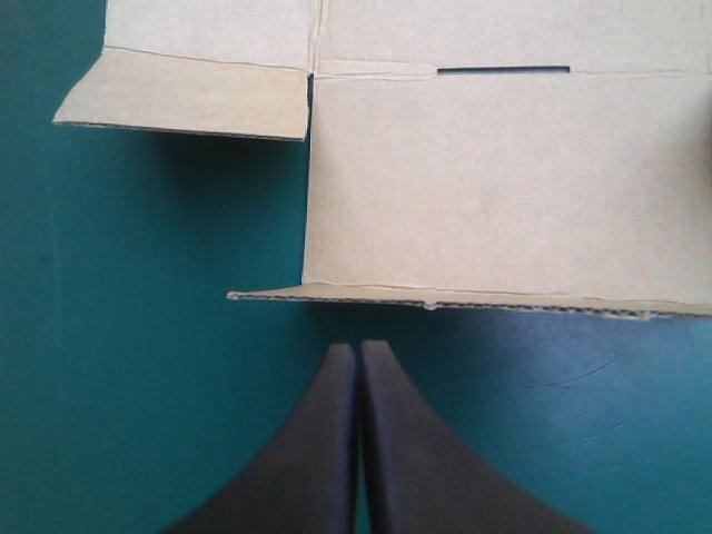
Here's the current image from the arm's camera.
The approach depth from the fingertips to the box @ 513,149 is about 5.9 in.
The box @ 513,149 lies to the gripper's right.
